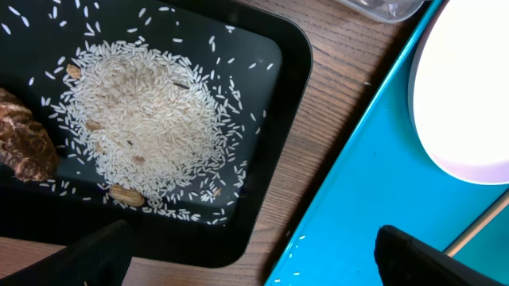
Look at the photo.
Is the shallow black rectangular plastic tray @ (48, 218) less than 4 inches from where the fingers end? Nope
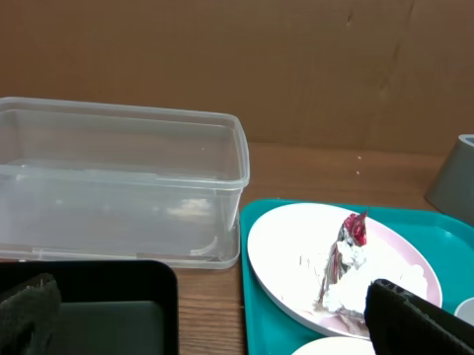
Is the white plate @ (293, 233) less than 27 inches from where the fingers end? Yep
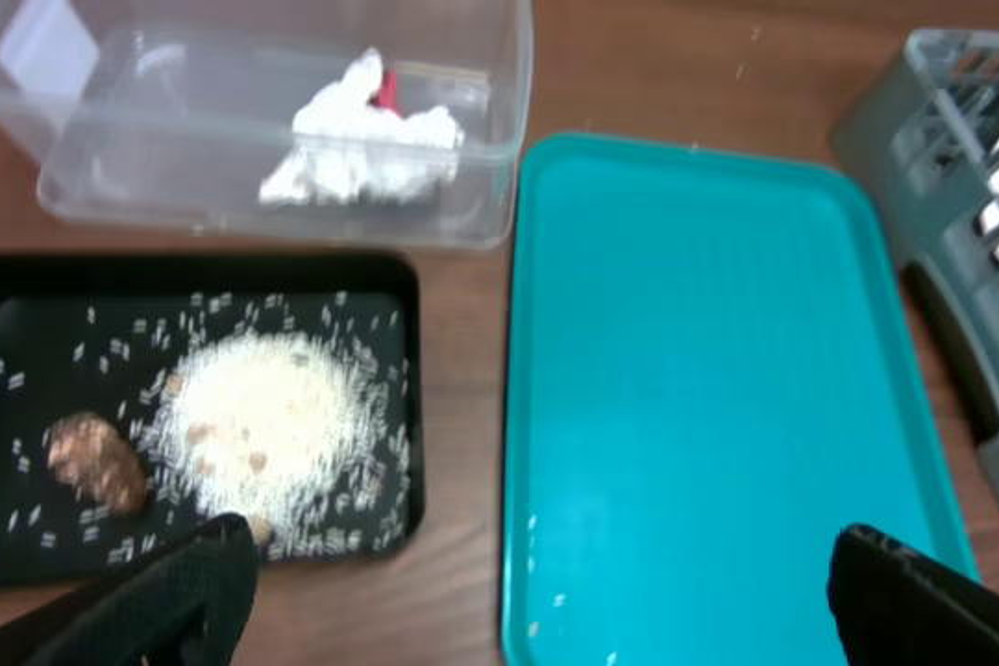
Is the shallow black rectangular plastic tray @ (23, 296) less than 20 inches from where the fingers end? Yep
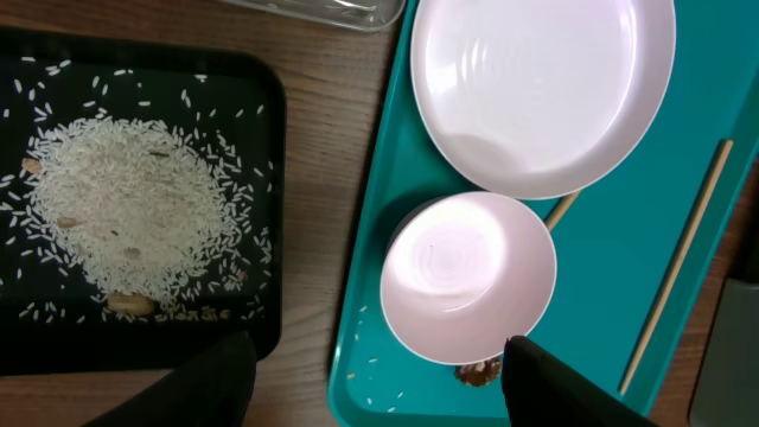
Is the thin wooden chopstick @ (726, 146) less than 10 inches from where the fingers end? Nope
